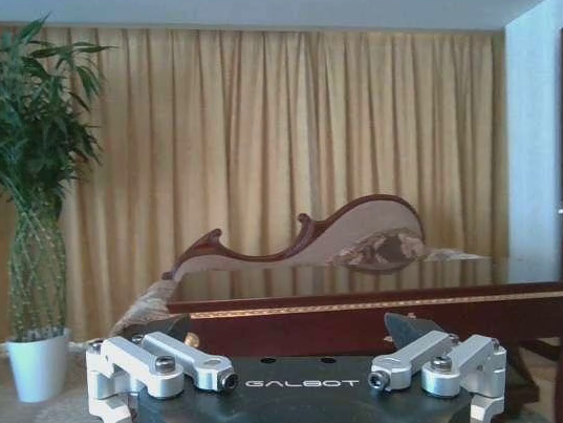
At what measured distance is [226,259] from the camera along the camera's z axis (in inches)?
99.80

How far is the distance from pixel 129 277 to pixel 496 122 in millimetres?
3176

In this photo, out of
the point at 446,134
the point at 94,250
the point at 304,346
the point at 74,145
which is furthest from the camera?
the point at 446,134

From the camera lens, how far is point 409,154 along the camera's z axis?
3.34m

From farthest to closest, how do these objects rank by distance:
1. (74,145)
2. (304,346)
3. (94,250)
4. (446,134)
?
(446,134)
(94,250)
(74,145)
(304,346)

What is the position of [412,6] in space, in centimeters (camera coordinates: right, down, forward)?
(83.9, -131.3, 271.3)

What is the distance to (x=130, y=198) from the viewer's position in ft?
9.87

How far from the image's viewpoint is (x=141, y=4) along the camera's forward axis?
2.55 metres

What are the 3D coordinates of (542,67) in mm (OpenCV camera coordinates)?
(1652, -909, 2686)

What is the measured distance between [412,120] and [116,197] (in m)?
2.36

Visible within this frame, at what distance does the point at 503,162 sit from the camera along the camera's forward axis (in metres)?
3.42

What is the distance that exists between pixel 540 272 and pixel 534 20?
2.25 meters

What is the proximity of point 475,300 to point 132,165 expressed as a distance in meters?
2.57

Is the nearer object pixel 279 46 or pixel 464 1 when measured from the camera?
pixel 464 1

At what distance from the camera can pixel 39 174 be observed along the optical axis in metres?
2.25

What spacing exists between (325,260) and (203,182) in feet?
3.74

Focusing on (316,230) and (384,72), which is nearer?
(316,230)

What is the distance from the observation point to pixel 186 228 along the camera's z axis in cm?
308.8

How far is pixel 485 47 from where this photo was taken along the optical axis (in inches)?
136.09

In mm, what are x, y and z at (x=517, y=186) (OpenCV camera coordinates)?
(1646, -174, 2933)

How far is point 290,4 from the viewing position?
262.8 centimetres

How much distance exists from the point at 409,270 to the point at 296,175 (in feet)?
6.36
